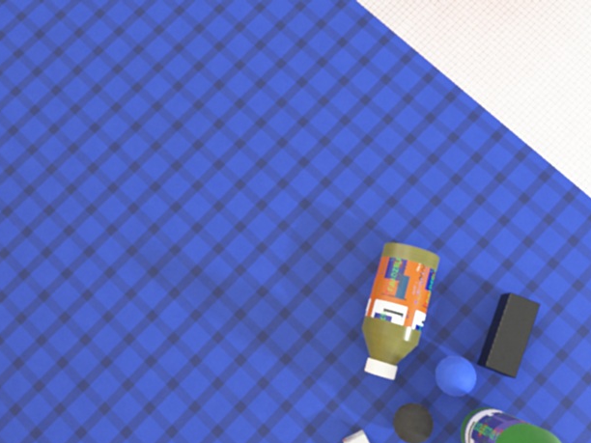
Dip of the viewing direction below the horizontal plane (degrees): 79°
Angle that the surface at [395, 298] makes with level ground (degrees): 15°
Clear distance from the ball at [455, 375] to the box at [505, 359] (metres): 0.009 m
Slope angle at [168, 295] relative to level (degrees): 0°
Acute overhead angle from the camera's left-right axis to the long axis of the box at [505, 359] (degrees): 68°
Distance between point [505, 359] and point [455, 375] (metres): 0.055 m
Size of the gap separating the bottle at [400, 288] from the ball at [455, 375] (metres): 0.030 m
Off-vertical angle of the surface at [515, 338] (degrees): 90°
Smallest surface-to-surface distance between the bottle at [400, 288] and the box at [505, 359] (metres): 0.070 m
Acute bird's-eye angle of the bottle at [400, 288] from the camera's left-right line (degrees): 74°
